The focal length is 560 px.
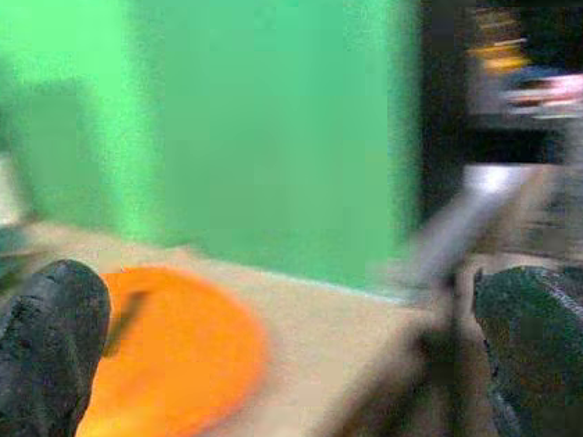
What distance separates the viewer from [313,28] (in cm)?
40.0

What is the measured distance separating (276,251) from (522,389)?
41.5 centimetres

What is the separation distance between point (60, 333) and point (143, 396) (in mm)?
297

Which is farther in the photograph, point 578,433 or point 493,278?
point 493,278

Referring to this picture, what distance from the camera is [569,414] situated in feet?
0.244

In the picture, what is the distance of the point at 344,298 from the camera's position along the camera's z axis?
17.47 inches

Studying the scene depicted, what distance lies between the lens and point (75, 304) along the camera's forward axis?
8.4 cm

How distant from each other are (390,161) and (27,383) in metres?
0.357

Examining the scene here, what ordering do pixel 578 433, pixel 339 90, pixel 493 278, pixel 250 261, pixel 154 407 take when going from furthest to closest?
pixel 250 261 > pixel 339 90 > pixel 154 407 > pixel 493 278 > pixel 578 433

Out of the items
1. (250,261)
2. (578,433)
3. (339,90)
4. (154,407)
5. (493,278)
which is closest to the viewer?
(578,433)

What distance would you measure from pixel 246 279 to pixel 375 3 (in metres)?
0.245

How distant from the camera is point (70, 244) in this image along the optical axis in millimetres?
628

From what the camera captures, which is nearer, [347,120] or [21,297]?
[21,297]

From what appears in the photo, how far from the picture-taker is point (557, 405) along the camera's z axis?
0.253ft

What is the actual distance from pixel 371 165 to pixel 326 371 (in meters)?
0.150

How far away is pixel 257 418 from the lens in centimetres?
32.6

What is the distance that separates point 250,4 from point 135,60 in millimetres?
148

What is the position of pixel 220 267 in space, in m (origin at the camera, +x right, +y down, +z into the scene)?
(-0.067, 0.046, 0.519)

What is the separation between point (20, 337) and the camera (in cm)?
6.9

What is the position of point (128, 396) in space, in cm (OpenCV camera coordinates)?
(-10.5, 11.5, 35.0)

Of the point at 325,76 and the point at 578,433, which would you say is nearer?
the point at 578,433

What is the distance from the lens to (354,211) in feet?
1.434

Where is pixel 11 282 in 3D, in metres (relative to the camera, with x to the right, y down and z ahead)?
(-0.277, 0.063, 0.534)
